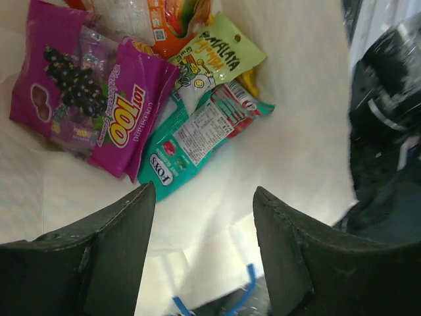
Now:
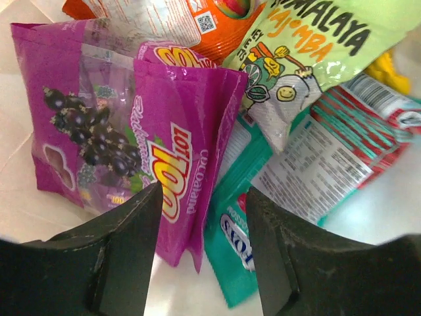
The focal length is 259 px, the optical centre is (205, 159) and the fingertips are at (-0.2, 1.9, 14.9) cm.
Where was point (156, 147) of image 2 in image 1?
[120, 98]
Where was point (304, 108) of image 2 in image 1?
[207, 92]
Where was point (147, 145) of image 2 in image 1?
[114, 96]
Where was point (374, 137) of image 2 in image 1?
[237, 113]
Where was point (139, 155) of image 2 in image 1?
[106, 102]
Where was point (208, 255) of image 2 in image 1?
[138, 179]
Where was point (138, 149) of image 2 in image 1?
[107, 98]
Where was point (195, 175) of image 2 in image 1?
[142, 117]
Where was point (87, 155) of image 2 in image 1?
[65, 98]
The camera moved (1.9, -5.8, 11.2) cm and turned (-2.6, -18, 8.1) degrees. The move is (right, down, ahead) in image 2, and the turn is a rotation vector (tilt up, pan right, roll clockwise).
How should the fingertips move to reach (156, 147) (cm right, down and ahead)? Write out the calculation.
Match in image 1: (120, 98)
Lens distortion: small
Corrected for the turn = (120, 98) rotated by (2.6, 18, -8.1) degrees = (195, 96)
Shift in y = 96 − 147 = -51 px
Pixels from centre = 96 − 159 = -63 px
Depth = (focal length × move down − pixels from centre × move ahead) ÷ shift = (259 × (-5.8) − (-63) × 11.2) ÷ (-51) = (-1502.2 − (-705.6)) ÷ (-51) = -796.6 ÷ (-51) = 15.6 cm
Right of the camera = (x − centre x) × depth ÷ focal length = (156 − 205) × 15.6 ÷ 259 = -3.0 cm
Down from the camera = (y − centre y) × depth ÷ focal length = (147 − 159) × 15.6 ÷ 259 = -0.7 cm
From the fingertips = (right, down, depth) − fingertips = (-3.0, -0.7, 15.6) − (-0.2, 1.9, 14.9) = (-2.8, -2.6, 0.7) cm
Is that point where the fingertips would close? no
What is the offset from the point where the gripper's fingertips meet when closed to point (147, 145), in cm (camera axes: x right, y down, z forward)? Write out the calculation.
Match in image 1: (114, 96)
Lens distortion: small
Corrected for the turn = (114, 96) rotated by (2.6, 18, -8.1) degrees = (190, 95)
Shift in y = 95 − 145 = -50 px
Pixels from centre = 95 − 159 = -64 px
Depth = (focal length × move down − pixels from centre × move ahead) ÷ shift = (259 × (-5.8) − (-64) × 11.2) ÷ (-50) = (-1502.2 − (-716.8)) ÷ (-50) = -785.4 ÷ (-50) = 15.7 cm
Right of the camera = (x − centre x) × depth ÷ focal length = (147 − 205) × 15.7 ÷ 259 = -3.5 cm
Down from the camera = (y − centre y) × depth ÷ focal length = (145 − 159) × 15.7 ÷ 259 = -0.8 cm
From the fingertips = (right, down, depth) − fingertips = (-3.5, -0.8, 15.7) − (-0.2, 1.9, 14.9) = (-3.3, -2.7, 0.8) cm
Is that point where the fingertips would close? no
